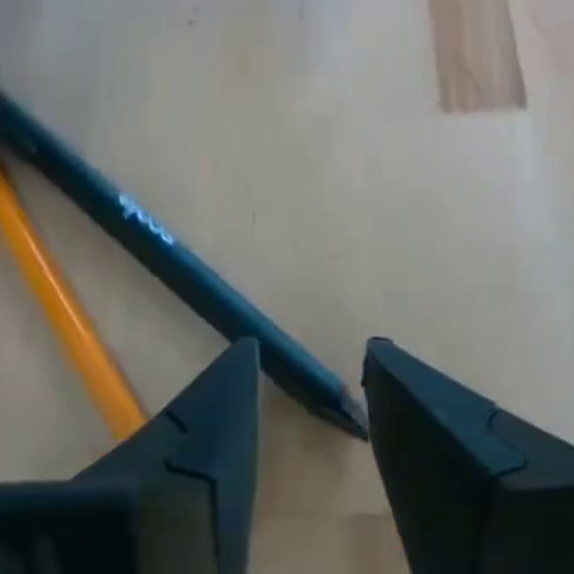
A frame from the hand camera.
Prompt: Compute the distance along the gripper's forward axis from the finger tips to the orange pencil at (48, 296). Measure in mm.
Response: 30 mm

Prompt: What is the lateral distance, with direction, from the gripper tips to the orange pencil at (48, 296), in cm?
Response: 6.6 cm left

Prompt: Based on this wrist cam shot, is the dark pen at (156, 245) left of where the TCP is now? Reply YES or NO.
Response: YES

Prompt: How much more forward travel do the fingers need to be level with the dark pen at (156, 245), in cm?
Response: 3.6 cm

